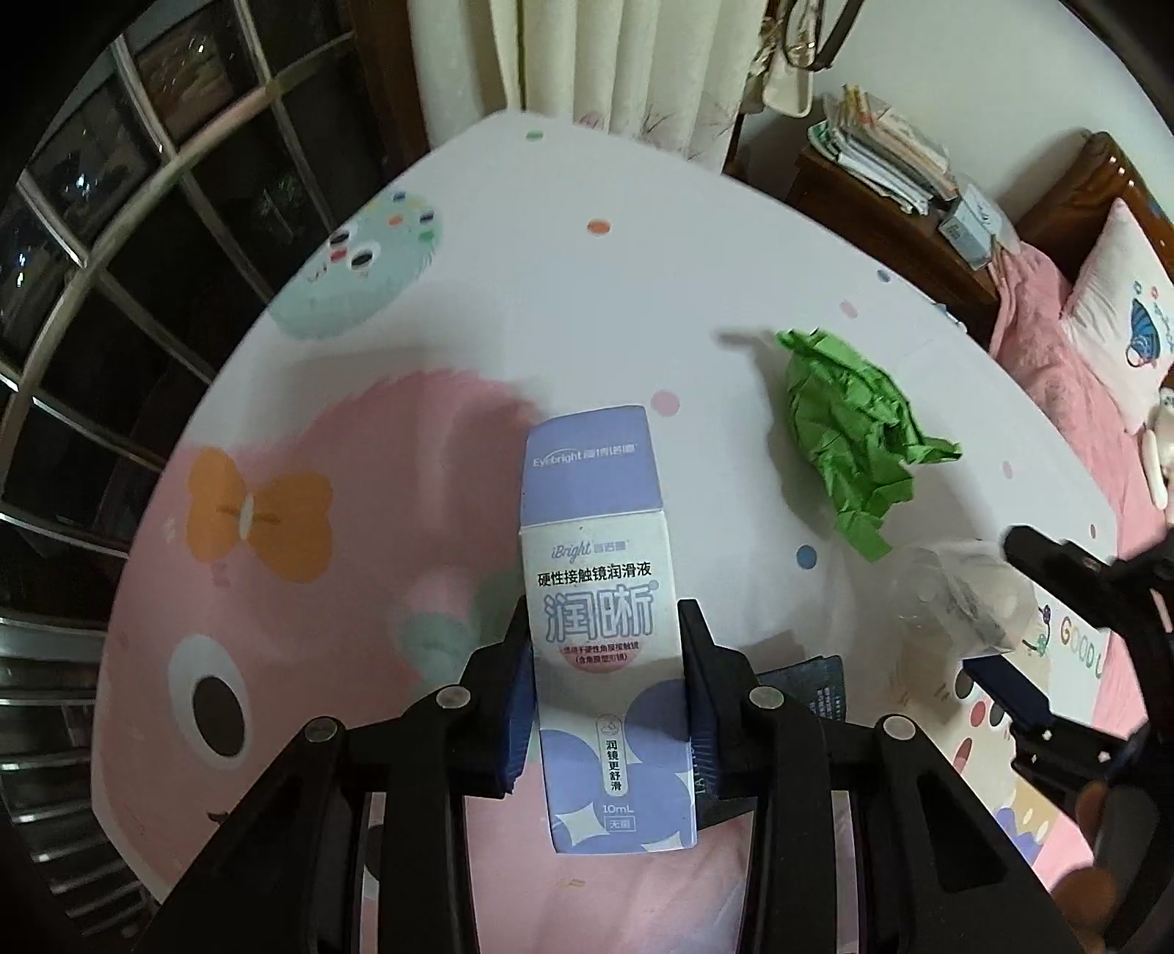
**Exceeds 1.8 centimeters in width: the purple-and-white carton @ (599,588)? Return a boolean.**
true

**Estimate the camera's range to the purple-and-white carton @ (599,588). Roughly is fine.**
The depth is 11 centimeters.

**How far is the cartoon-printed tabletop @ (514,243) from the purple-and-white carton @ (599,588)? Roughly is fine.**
It's about 23 centimeters.

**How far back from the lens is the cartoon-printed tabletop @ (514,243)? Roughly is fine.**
It's 24 centimeters away.

